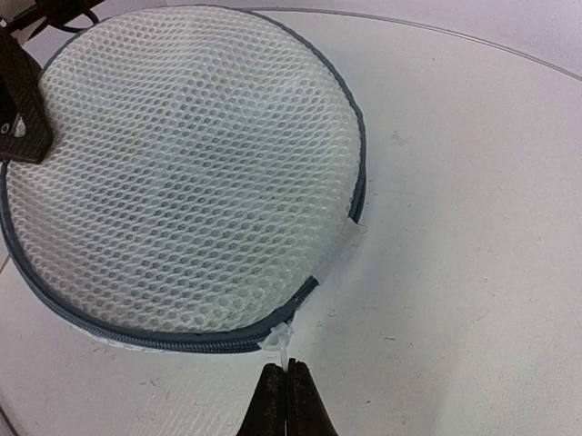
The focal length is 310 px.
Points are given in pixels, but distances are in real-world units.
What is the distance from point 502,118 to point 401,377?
282 mm

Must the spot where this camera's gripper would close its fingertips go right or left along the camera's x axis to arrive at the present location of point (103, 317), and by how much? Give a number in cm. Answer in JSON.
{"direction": "left", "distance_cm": 6.3}

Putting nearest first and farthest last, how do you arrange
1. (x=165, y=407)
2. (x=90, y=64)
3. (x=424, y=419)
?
(x=90, y=64) < (x=424, y=419) < (x=165, y=407)

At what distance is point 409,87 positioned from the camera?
31.2 cm

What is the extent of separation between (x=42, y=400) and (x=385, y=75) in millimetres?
493

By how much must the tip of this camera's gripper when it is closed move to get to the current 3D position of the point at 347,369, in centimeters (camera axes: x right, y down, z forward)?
(4.0, 4.5, 8.7)

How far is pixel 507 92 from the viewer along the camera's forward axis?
0.291m

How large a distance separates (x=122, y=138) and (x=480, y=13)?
1.768 feet

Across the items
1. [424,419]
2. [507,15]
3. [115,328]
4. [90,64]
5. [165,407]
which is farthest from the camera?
[507,15]

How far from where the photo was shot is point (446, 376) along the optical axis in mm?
165

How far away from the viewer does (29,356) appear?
0.212 meters

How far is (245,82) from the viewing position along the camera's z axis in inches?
5.30

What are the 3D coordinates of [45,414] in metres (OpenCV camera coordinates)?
(-0.213, 0.174, 0.181)

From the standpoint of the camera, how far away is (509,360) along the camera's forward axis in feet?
0.523

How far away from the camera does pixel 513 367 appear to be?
156 millimetres

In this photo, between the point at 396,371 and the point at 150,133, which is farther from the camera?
the point at 396,371

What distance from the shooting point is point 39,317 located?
0.233m

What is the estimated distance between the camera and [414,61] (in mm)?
340

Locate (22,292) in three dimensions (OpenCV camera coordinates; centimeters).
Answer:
(-28.9, 8.1, 25.2)

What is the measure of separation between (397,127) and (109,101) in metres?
0.251

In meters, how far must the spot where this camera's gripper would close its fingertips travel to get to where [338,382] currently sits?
0.104

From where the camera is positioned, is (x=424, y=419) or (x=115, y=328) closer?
(x=115, y=328)

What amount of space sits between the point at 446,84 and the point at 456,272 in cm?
23.2

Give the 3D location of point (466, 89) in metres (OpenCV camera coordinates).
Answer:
(0.212, -0.151, 0.300)

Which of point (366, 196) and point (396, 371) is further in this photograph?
point (366, 196)

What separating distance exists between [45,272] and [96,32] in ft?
0.367

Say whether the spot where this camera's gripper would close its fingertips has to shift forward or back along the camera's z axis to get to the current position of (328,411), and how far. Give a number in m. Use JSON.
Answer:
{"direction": "forward", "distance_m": 0.074}
